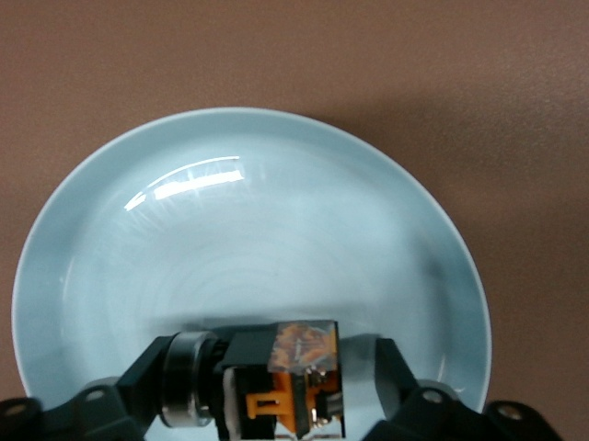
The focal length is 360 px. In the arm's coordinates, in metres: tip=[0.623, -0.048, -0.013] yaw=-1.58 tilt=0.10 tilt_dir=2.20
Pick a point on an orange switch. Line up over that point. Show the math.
Orange switch: at (286, 382)
Where the gripper would land: (275, 359)
Gap right in the image ≈ 0.010 m
Gap up in the image ≈ 0.015 m, ignoring height (the point only appears below the landing spot because of the viewpoint)
Image right, in the arm's axes = (cos(yaw), sin(yaw)) = (cos(-1.58), sin(-1.58)) = (-0.009, -1.000)
Image up, in the arm's axes = (-sin(yaw), cos(yaw)) = (1.000, -0.009)
Move = gap right × image right + gap up × image up = 0.010 × (-0.009, -1.000) + 0.015 × (1.000, -0.009) = (0.015, -0.010) m
New position = tip + move = (0.623, -0.048) + (0.015, -0.010) = (0.638, -0.058) m
Distance to move = √(0.015² + (-0.010)²) = 0.018 m
Lined up before the move (within 0.02 m)? 0.018 < 0.02, so yes
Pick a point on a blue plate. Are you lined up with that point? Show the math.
Blue plate: at (110, 231)
Where the gripper would land: (275, 359)
Gap right in the image ≈ -0.065 m
Gap up in the image ≈ 0.062 m
Image right, in the arm's axes = (cos(yaw), sin(yaw)) = (cos(-1.58), sin(-1.58)) = (-0.009, -1.000)
Image up, in the arm's axes = (-sin(yaw), cos(yaw)) = (1.000, -0.009)
Move = gap right × image right + gap up × image up = -0.065 × (-0.009, -1.000) + 0.062 × (1.000, -0.009) = (0.063, 0.064) m
New position = tip + move = (0.623, -0.048) + (0.063, 0.064) = (0.686, 0.016) m
Distance to move = √(0.063² + 0.064²) = 0.090 m
Lined up (within 0.02 m)? 0.090 ≥ 0.02, so no
